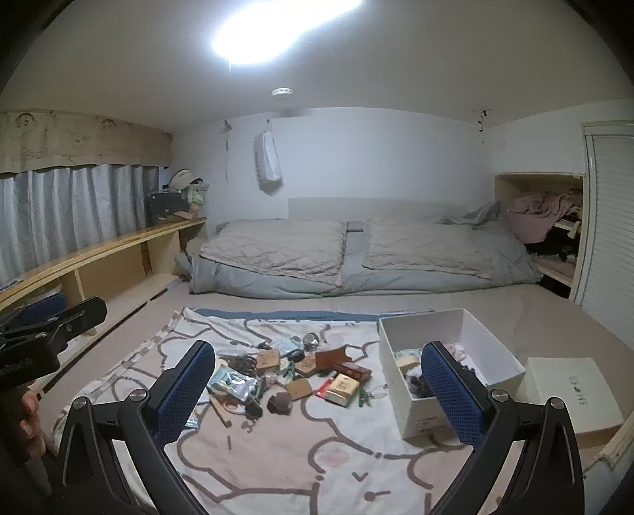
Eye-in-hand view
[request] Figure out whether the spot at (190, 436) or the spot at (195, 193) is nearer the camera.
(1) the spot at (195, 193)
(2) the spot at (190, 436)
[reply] (2) the spot at (190, 436)
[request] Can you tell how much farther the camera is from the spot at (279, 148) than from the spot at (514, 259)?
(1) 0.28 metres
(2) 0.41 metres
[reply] (1) 0.28 metres
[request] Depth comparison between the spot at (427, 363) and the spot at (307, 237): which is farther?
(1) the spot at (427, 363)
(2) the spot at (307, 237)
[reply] (2) the spot at (307, 237)
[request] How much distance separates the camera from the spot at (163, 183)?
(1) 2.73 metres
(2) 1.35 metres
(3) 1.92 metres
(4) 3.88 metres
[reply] (2) 1.35 metres
